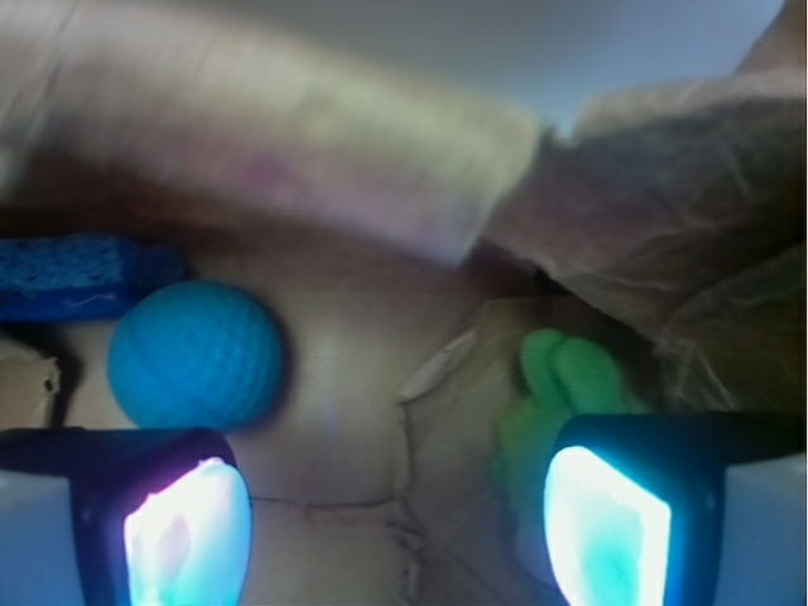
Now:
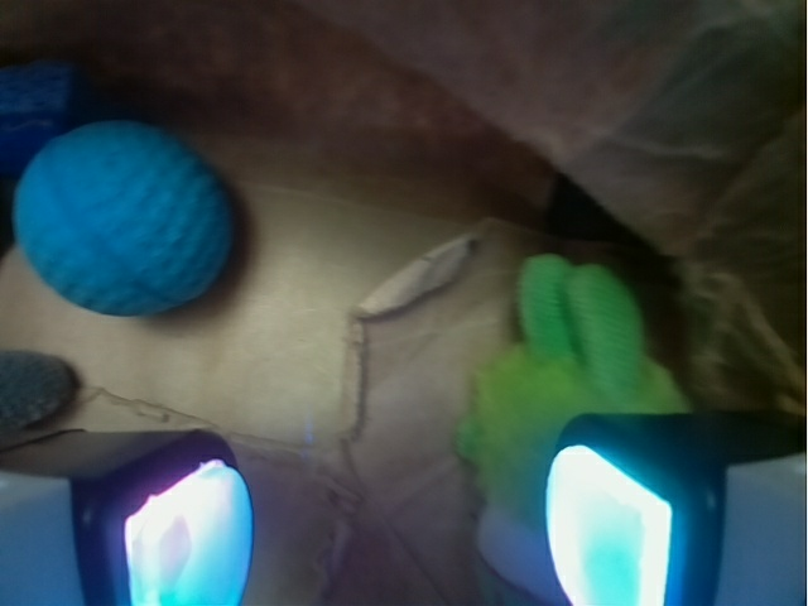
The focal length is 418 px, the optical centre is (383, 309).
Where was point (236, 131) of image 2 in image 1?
[263, 251]
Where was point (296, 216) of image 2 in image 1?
[327, 316]
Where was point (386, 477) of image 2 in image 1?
[440, 516]
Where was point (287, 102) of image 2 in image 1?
[305, 224]
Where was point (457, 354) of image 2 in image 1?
[479, 408]
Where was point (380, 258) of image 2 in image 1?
[403, 339]
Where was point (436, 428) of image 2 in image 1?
[472, 470]
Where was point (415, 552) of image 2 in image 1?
[472, 569]
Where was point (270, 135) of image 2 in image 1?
[293, 250]
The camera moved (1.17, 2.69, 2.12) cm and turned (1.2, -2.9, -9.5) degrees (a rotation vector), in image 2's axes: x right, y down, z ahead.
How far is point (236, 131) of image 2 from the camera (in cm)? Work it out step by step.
Match in image 1: (263, 251)
Lens distortion: small
With the camera's turn undone = (263, 251) rotated by (-1.2, 2.9, 9.5) degrees = (296, 244)
Parallax in y = 244 - 131 = 113 px
Pixels from centre = 244 - 309 = -65 px
Depth = (focal length * move down - pixels from centre * move ahead) / parallax = (418 * 2.69 - (-65) * 2.12) / 113 = (1124.42 - (-137.8)) / 113 = 1262.22 / 113 = 11.2 cm
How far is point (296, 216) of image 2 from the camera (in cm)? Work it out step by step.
Match in image 1: (327, 316)
Lens distortion: small
With the camera's turn undone = (327, 316) rotated by (-1.2, 2.9, 9.5) degrees = (347, 317)
Parallax in y = 317 - 216 = 101 px
Pixels from centre = 317 - 309 = 8 px
Depth = (focal length * move down - pixels from centre * move ahead) / parallax = (418 * 2.69 - 8 * 2.12) / 101 = (1124.42 - 16.96) / 101 = 1107.46 / 101 = 11.0 cm
